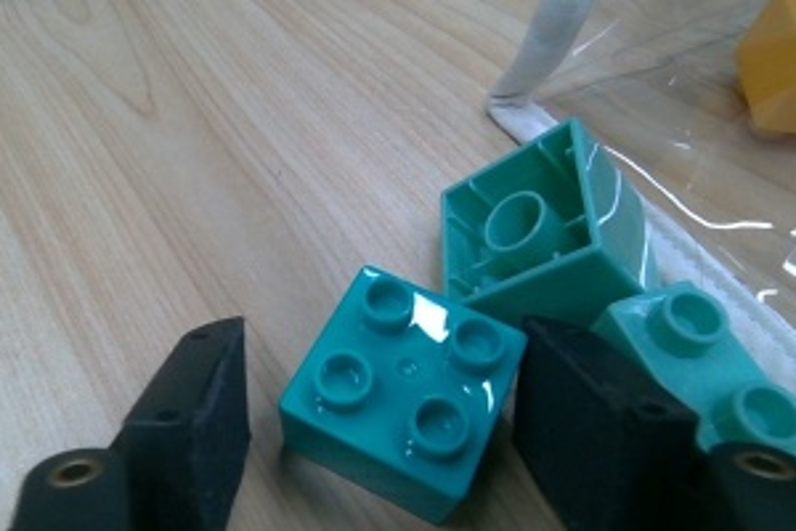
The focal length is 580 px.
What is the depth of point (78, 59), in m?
0.162
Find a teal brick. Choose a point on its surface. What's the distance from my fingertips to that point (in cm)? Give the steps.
Where the fingertips would meet: pixel (381, 352), depth ≈ 11.2 cm
Teal brick: pixel (394, 396), depth ≈ 9.3 cm
Forward = object depth - fingertip depth = 9.3 - 11.2 = -1.9 cm
Right of the fingertips ≈ 0.0 cm
Down from the fingertips ≈ 0.6 cm
Straight-line distance = √(forward² + right² + down²) = √((-1.9)² + 0.0² + 0.6²) = 2.0 cm
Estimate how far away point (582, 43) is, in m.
0.169
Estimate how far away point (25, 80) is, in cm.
15.7
